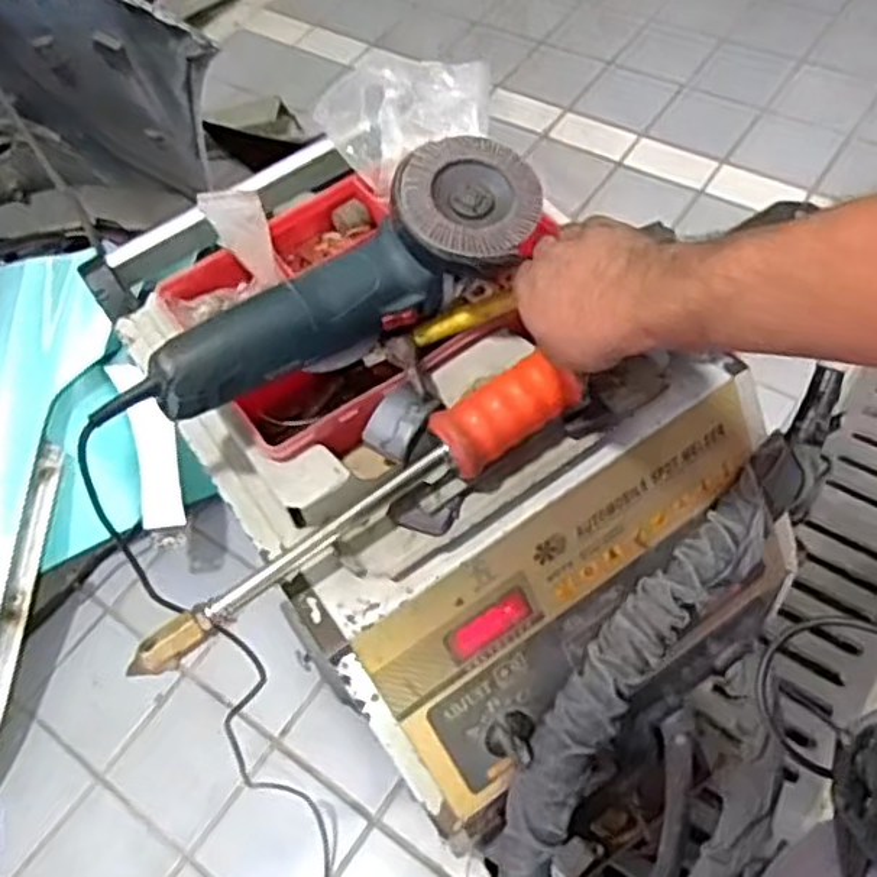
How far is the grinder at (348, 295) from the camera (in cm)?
62.8
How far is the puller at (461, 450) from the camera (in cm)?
61.7
